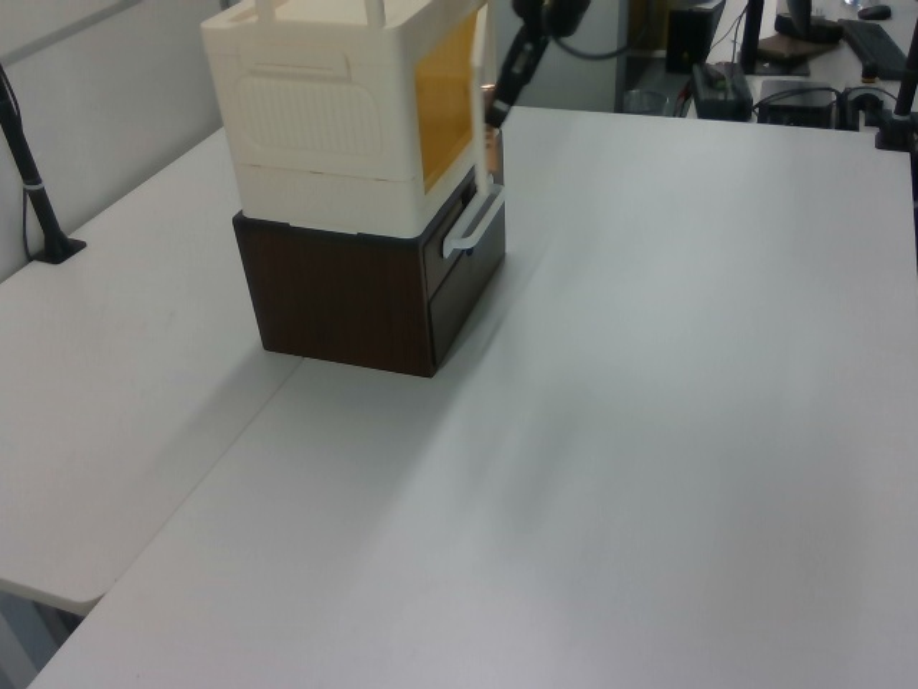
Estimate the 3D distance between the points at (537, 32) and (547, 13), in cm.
2.1
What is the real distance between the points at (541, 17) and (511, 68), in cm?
5.7
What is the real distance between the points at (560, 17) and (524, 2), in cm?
4.0
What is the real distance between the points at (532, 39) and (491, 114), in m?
0.10
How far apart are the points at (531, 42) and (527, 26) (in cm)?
1.6
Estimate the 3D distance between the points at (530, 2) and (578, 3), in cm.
4.9
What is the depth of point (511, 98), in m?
0.94
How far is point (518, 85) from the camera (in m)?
0.91
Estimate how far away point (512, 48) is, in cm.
92.8
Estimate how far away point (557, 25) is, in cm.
88.7
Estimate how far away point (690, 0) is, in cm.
77.4
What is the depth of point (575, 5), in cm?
87.6
